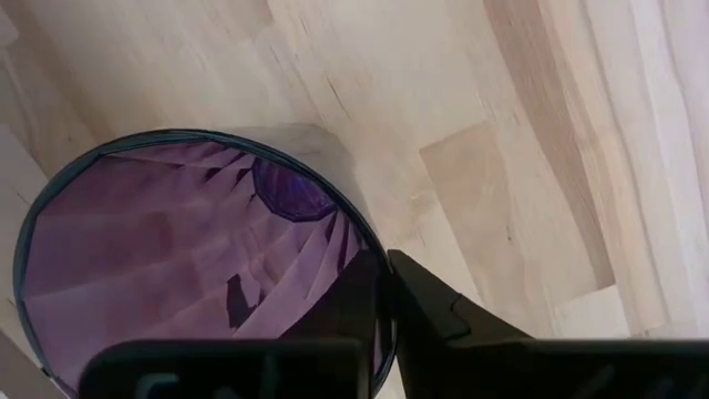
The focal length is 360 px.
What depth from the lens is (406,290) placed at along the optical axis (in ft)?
0.279

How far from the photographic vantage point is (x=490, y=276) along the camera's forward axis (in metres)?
0.262

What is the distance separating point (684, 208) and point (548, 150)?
4.19 inches

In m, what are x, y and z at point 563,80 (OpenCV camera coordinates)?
(0.128, -0.073, 0.217)

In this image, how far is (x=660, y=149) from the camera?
23.0 cm

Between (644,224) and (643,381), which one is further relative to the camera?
(644,224)

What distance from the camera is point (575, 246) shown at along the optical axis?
253mm

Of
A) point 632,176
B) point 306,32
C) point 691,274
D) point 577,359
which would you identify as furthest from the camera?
point 691,274

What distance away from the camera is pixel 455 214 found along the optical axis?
0.247 metres

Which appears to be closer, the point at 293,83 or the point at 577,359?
the point at 577,359

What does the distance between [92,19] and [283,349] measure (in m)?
0.257

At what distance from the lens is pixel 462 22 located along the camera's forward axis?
208 millimetres

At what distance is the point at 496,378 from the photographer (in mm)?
46

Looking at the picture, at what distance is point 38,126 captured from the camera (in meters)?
0.229

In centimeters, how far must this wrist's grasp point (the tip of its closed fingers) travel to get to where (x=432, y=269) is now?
16.2

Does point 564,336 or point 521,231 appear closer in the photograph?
point 521,231

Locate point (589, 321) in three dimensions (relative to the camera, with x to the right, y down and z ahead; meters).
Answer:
(0.182, 0.093, 0.274)

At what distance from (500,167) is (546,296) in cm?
10.9

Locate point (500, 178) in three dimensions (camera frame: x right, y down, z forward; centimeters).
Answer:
(9.8, -1.5, 23.8)

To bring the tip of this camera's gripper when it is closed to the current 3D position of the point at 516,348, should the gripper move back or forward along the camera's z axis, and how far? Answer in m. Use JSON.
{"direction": "back", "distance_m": 0.068}

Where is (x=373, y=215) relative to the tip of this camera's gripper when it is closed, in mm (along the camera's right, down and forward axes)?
(4, -8, 139)

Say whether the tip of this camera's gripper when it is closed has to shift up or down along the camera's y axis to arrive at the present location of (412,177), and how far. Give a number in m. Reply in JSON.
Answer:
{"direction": "up", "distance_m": 0.034}

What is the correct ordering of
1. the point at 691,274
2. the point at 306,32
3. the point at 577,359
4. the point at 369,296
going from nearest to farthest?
1. the point at 577,359
2. the point at 369,296
3. the point at 306,32
4. the point at 691,274

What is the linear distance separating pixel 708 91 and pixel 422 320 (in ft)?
0.866

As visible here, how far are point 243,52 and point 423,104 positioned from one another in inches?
4.49

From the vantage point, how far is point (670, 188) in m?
0.238

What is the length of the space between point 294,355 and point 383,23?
0.211 m
